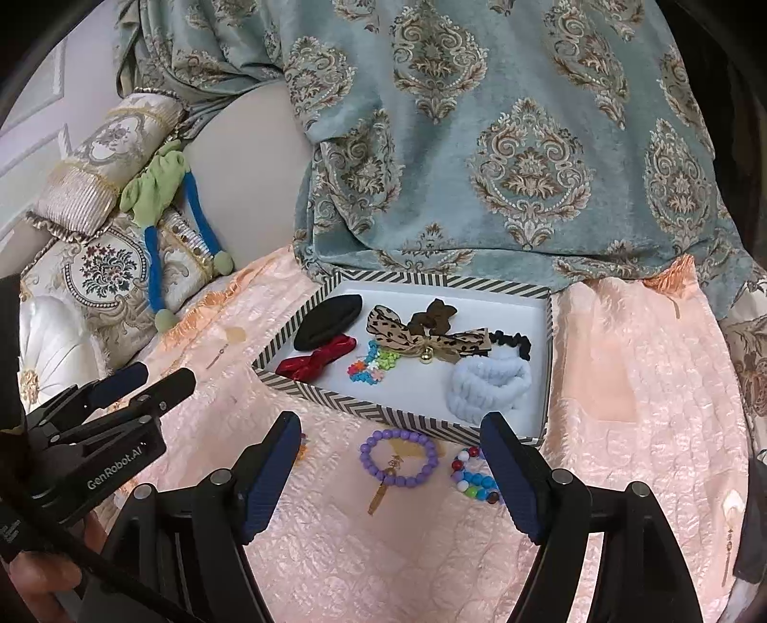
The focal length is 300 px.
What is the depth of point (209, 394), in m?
0.332
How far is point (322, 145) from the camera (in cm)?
45.1
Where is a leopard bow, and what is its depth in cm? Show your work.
Location: (384, 325)
Edge pixels: (367, 324), (487, 351)
Size in pixels = sqrt((487 - 367)^2 + (351 - 324)^2) = 123 px
Physical size: about 13.9 cm
Distance = focal length * physical size / size in pixels = 300 * 13.9 / 123 = 33.9 cm
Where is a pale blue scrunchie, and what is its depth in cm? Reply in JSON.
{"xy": [488, 384], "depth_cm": 23.9}
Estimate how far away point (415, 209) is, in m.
0.494
